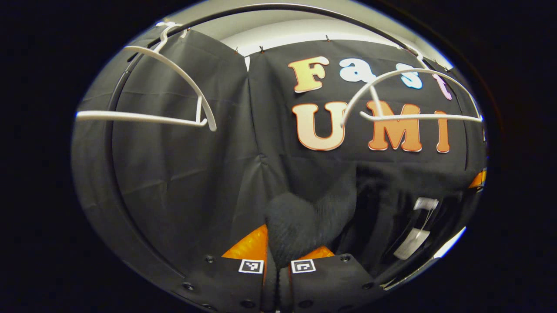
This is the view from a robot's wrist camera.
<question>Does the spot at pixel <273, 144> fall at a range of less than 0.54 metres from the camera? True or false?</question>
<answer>false</answer>
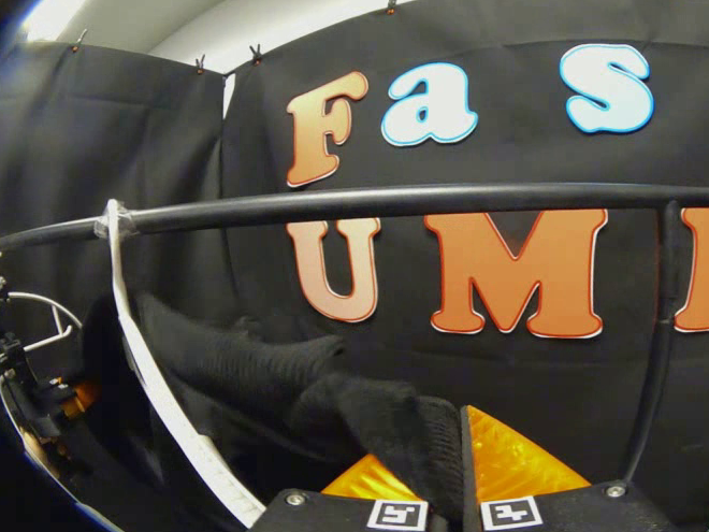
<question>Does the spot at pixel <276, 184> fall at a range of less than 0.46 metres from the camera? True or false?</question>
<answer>false</answer>
